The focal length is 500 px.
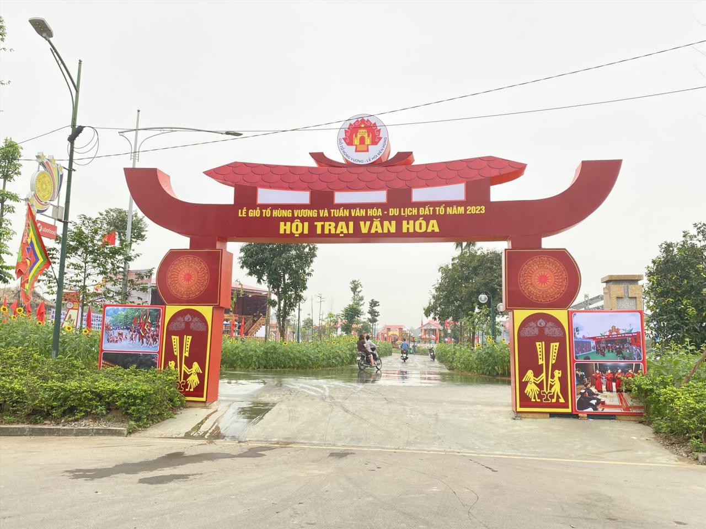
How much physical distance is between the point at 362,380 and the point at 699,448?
10.6 meters

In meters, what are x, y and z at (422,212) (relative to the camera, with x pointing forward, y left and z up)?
(10.68, -1.50, 1.12)

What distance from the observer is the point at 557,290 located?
32.9ft

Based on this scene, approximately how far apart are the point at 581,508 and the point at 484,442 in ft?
11.3

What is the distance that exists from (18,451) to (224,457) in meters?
2.96

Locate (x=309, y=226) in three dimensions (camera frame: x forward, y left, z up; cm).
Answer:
(1098, 96, 84)

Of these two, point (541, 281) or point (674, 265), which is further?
point (674, 265)

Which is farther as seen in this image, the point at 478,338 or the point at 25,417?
the point at 478,338

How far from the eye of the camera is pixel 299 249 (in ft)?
79.8

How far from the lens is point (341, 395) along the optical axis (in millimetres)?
12531

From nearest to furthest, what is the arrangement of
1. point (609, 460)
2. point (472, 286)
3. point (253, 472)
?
point (253, 472) < point (609, 460) < point (472, 286)

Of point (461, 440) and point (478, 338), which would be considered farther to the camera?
point (478, 338)

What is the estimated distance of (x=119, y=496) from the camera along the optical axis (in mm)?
4910

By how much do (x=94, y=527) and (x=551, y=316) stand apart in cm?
858

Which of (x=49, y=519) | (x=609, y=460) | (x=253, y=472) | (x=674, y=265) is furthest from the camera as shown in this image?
(x=674, y=265)

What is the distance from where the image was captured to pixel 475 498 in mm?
5074

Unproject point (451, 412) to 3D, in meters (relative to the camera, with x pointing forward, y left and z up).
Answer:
(10.35, -2.06, -3.09)

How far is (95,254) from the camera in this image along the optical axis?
1577cm

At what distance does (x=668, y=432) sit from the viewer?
8.18m

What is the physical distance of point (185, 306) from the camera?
35.6 ft

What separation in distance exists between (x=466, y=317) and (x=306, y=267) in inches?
517

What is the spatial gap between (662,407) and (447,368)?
61.1 ft

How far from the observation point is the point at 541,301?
1006cm
